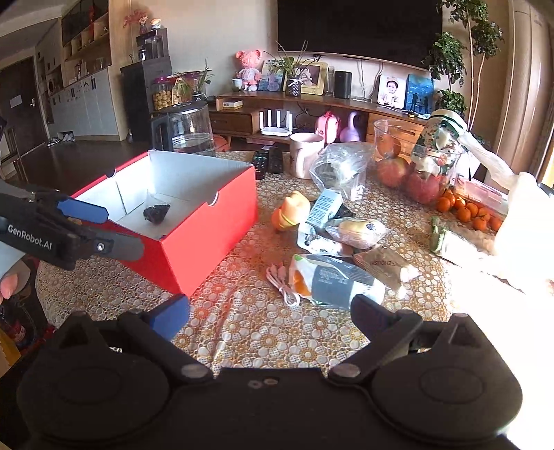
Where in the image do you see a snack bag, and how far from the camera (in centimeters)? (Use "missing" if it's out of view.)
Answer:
(332, 280), 26.9 cm
